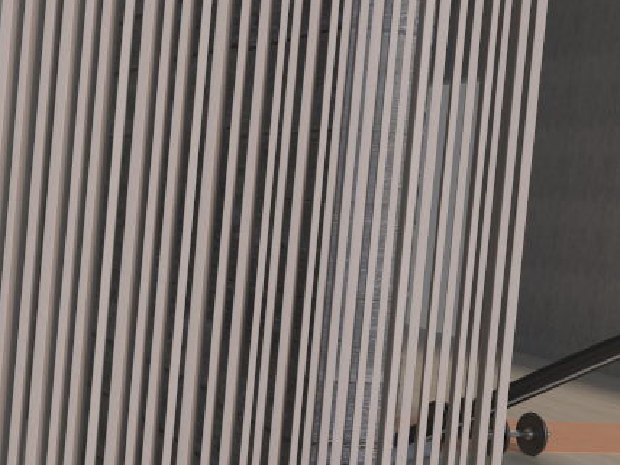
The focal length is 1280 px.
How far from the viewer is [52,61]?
1839 mm

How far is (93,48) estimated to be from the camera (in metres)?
1.86

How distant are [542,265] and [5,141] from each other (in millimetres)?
7797

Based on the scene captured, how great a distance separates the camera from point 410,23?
6.73 feet

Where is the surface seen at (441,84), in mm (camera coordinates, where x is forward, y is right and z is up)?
(2079, 207, 235)

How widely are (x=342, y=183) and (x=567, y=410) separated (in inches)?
194

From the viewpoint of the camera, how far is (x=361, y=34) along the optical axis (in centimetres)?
202

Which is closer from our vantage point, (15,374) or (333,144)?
(15,374)

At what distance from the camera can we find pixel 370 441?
207cm

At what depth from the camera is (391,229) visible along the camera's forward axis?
6.75ft

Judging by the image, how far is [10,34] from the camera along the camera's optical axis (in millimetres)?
1791

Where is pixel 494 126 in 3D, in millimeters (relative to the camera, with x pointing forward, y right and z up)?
(2126, 297, 171)

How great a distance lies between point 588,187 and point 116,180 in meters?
7.37

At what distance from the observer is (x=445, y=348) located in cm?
211

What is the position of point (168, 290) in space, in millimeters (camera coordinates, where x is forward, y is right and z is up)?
(1940, -215, -88)

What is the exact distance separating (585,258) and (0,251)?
7.40m

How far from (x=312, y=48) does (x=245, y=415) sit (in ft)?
1.88

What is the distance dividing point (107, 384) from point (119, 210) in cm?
54

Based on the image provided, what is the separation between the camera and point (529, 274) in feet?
31.0
